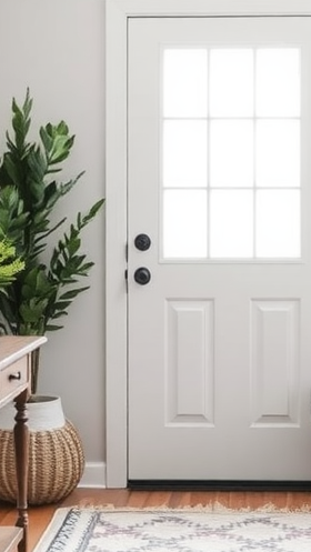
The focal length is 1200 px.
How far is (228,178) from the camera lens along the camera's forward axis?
5.34 meters

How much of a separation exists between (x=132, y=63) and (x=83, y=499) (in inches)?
76.0

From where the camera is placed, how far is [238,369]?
211 inches

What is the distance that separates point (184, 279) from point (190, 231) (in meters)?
0.22

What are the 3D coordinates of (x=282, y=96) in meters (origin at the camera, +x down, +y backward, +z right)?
(-0.80, -5.33, 0.57)

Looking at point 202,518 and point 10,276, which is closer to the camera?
point 10,276

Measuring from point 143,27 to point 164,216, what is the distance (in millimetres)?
845

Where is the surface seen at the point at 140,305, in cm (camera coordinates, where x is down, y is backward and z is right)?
(13, -539, -7)

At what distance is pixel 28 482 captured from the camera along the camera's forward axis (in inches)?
195

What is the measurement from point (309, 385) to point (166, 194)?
3.50 feet

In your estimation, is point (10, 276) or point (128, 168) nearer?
point (10, 276)

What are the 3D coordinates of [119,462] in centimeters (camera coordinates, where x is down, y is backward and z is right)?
(84, -540, -16)

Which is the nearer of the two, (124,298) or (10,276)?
(10,276)

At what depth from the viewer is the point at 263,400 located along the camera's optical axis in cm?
536

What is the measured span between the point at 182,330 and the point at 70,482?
33.6 inches

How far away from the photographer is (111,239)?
5.37 m

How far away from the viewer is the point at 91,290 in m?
5.41

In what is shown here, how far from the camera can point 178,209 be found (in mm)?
5380

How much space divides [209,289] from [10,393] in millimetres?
1620

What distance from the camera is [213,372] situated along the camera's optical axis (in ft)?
17.6

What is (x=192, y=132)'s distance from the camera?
211 inches
